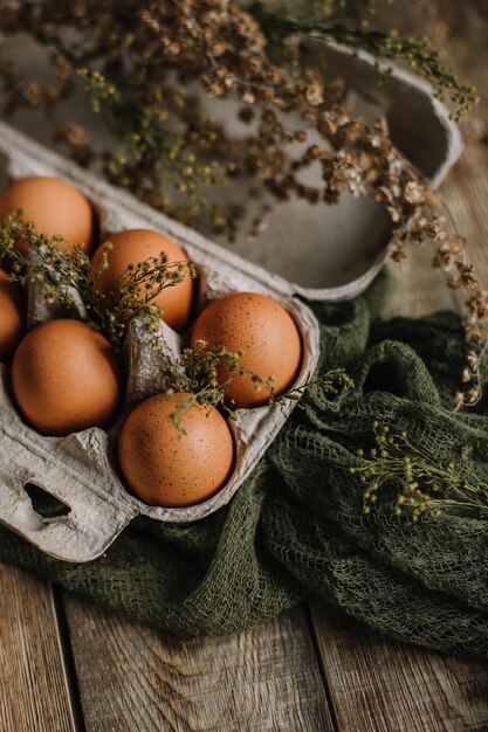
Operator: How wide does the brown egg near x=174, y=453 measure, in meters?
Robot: 0.044 m.
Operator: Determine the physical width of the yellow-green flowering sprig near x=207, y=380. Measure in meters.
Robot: 0.033 m.
